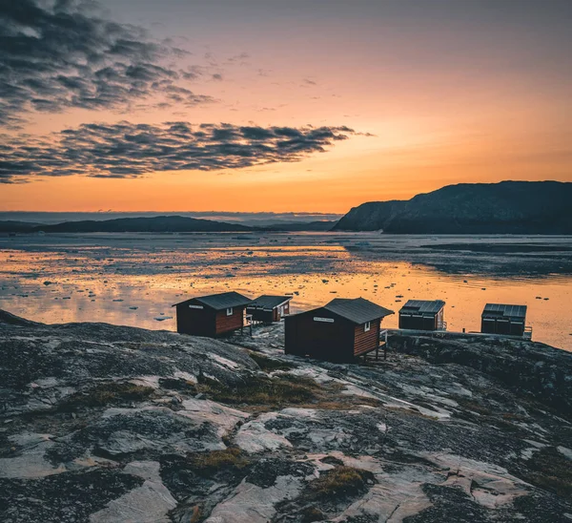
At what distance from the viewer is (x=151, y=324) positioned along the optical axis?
4922 centimetres

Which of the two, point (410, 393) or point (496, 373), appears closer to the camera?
point (410, 393)

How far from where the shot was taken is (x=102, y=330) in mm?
28703

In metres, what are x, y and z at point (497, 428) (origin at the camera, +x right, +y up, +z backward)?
(11.82, -9.31, -24.33)

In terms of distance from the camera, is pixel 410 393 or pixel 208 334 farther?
pixel 208 334

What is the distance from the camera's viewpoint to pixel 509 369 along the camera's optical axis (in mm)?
37812

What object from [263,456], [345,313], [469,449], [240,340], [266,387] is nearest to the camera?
[263,456]

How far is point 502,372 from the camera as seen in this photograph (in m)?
37.8

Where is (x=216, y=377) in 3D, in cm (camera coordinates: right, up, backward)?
(-393, -659, -2475)

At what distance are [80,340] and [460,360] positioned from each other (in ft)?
107

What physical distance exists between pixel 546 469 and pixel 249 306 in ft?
123

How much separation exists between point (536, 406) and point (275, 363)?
19644 mm

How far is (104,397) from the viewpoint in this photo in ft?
58.2

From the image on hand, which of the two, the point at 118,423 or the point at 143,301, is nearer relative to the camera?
the point at 118,423

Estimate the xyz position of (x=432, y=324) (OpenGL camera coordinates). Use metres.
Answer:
(15.96, -6.91, -47.41)

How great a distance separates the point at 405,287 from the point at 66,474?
71.7 metres

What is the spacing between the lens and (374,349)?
39.2 metres

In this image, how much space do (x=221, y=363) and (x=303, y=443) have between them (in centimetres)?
1176

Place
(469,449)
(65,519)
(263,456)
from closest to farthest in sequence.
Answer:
(65,519), (263,456), (469,449)

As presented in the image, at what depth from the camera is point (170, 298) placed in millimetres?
64375

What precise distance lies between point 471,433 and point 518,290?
6097 centimetres

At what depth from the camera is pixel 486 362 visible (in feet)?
129

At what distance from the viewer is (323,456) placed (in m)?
15.2
